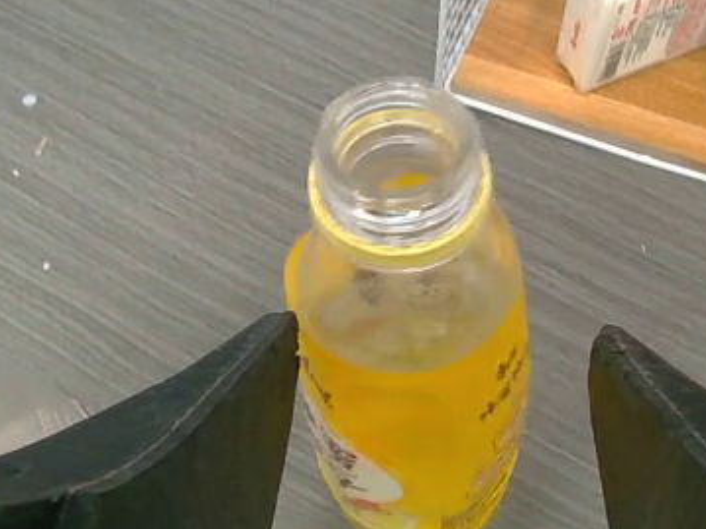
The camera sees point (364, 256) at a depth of 13.0 cm.
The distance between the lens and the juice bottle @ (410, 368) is 15.4 cm.
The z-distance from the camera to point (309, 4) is 42.3 cm.
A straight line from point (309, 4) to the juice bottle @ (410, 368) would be 31.7 cm long.
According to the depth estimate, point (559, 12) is 39.4 cm from the camera.
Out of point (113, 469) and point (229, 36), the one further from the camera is point (229, 36).
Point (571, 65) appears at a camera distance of 36.3 cm.
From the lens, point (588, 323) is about 33.0 cm away.
